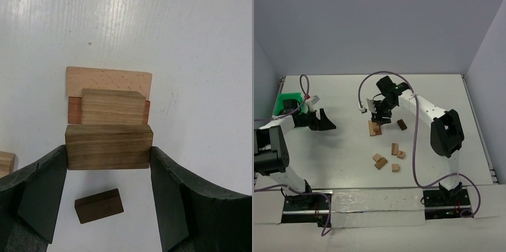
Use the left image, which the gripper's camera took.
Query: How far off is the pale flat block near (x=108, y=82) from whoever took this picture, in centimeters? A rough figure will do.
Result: Approximately 22 cm
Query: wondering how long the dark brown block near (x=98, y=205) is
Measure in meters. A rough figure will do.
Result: Approximately 0.06 m
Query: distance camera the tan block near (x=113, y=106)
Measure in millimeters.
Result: Approximately 193 mm
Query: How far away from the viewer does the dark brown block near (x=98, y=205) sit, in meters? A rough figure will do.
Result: Approximately 0.26 m
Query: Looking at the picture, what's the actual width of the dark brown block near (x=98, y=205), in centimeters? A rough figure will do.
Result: Approximately 3 cm
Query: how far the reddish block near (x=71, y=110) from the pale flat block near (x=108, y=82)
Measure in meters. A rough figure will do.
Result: Approximately 0.05 m
